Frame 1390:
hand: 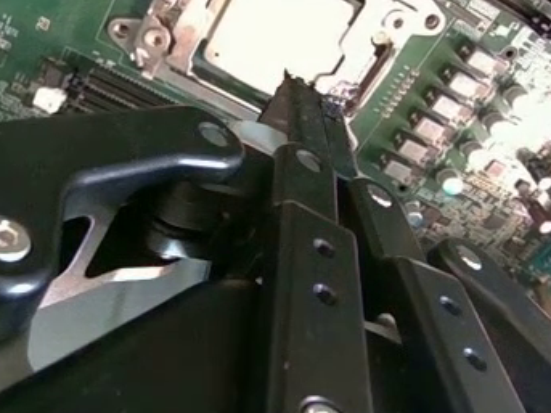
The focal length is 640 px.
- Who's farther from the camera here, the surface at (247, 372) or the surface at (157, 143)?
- The surface at (157, 143)
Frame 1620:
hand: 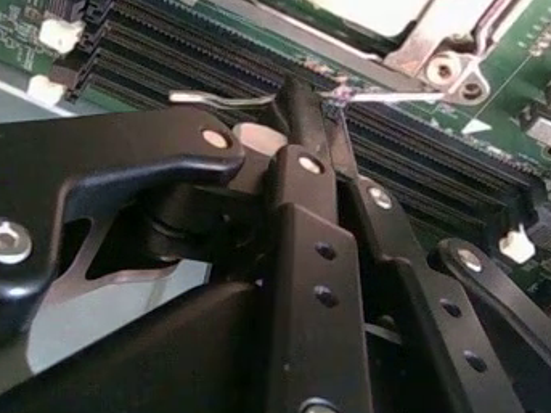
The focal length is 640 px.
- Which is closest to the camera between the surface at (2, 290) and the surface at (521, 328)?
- The surface at (2, 290)
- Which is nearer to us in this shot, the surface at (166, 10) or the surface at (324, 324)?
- The surface at (324, 324)
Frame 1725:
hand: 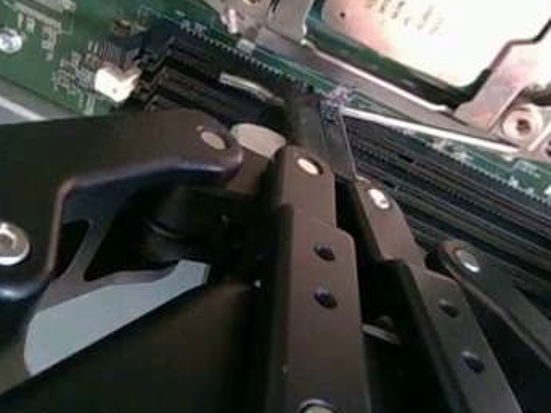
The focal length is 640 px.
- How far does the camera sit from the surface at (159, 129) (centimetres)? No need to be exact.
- Approximately 11 cm
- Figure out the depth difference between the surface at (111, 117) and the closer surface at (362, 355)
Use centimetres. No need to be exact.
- Approximately 3 cm
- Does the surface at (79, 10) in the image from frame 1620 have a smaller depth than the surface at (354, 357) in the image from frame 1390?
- No
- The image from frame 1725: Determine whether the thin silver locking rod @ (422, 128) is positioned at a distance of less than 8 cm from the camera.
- No
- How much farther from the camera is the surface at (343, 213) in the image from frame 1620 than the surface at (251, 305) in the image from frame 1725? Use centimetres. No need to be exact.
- 4 cm
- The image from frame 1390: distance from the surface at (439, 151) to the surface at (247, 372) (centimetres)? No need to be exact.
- Approximately 19 cm
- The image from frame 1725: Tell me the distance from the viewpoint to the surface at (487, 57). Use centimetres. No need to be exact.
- Approximately 14 cm
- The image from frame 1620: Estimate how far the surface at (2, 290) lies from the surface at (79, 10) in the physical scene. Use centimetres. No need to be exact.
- Approximately 11 cm
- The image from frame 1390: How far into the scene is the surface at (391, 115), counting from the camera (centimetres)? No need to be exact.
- Approximately 24 cm
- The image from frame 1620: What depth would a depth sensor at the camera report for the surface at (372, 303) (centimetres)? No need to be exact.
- Approximately 10 cm
